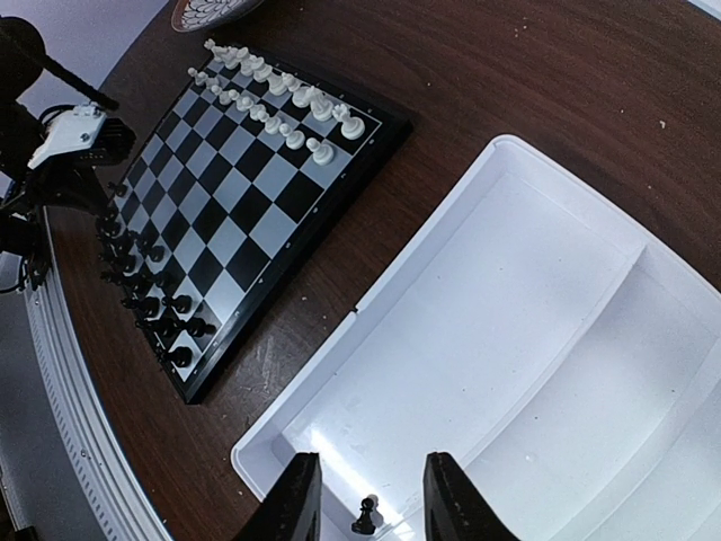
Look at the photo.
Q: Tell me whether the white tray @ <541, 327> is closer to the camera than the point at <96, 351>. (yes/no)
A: Yes
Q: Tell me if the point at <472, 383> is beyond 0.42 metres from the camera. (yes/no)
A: No
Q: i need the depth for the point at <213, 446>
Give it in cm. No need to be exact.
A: 28
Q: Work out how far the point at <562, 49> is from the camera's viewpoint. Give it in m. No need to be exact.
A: 0.24
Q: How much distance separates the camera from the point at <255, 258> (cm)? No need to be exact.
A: 28
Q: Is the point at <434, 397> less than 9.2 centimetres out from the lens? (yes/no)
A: No
